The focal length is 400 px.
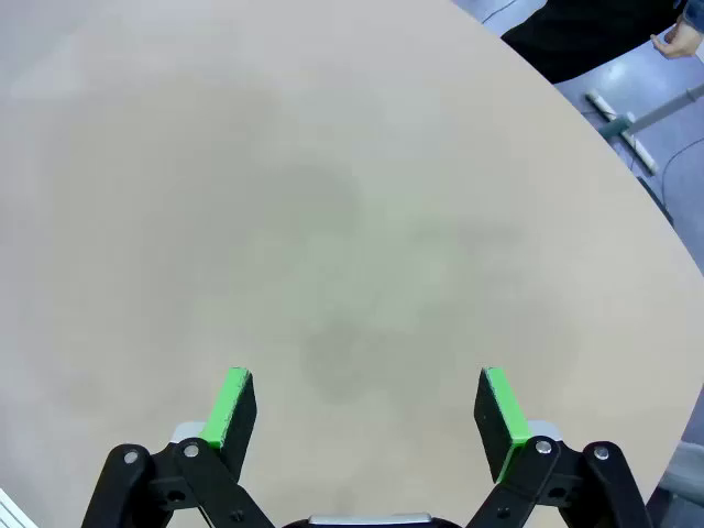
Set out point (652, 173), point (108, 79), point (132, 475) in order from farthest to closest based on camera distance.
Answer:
point (652, 173), point (108, 79), point (132, 475)

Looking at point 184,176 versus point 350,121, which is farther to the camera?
point 350,121

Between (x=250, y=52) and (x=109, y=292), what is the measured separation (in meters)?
0.209

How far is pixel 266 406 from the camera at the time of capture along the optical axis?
0.250 metres

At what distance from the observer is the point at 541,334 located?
290 millimetres

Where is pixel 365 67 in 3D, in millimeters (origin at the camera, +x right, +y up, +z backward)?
(9, 163, -289)

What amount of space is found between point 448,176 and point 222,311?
0.620 ft

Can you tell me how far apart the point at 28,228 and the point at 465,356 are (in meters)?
0.345

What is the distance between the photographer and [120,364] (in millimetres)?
235

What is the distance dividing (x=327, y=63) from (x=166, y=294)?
8.27 inches

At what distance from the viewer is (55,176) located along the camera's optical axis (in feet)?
0.780

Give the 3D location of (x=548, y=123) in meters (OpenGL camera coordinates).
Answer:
(0.176, 0.136, -0.316)

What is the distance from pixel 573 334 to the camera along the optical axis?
0.295 meters

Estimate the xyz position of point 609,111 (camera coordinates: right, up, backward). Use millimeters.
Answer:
(1129, 714, -1406)

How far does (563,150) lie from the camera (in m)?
0.315

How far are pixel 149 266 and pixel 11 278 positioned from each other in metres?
0.125

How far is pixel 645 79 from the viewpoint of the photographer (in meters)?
1.550

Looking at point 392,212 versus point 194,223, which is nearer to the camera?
point 194,223

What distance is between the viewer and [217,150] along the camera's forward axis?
26.2 cm

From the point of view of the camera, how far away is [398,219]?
0.915 ft

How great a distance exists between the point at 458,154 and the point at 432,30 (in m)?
0.126

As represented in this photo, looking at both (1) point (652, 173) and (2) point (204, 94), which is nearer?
(2) point (204, 94)

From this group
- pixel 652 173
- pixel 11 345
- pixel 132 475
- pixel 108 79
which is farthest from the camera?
pixel 652 173
